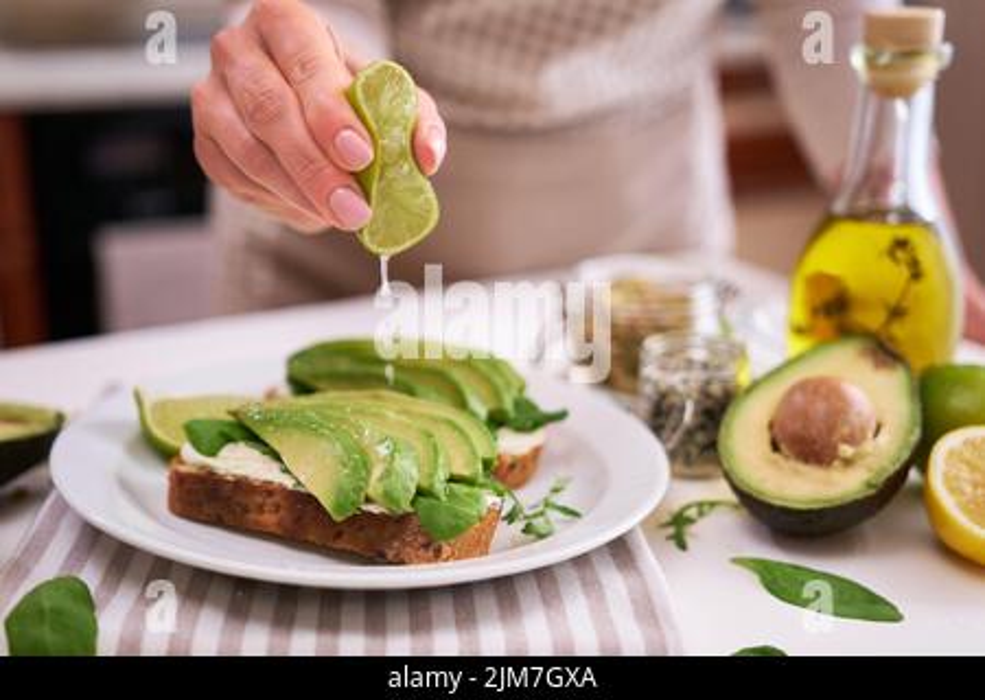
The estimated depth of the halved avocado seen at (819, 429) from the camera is 82.6 cm.
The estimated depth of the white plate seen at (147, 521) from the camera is 80.1 cm.
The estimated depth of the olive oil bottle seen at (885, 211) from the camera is 94.4 cm.
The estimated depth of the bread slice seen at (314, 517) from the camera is 78.8 cm.
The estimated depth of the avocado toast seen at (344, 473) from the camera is 77.3 cm.
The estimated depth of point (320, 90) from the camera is 81.1 cm.
